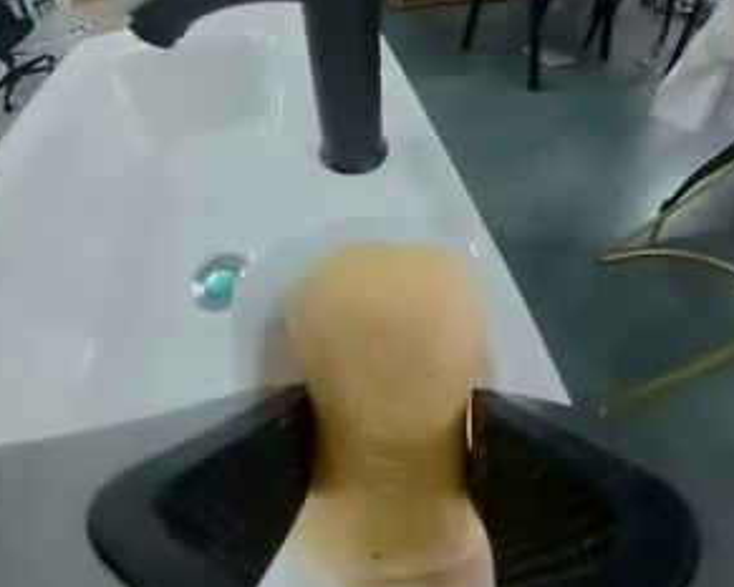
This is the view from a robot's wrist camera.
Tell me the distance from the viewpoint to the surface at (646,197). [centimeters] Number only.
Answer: 79.1
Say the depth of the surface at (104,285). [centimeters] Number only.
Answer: 33.0
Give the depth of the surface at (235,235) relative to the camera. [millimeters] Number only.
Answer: 363
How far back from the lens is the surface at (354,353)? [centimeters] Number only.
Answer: 10.1
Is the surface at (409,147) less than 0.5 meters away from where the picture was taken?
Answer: Yes.
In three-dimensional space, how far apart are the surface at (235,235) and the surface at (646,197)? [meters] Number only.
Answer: 0.949
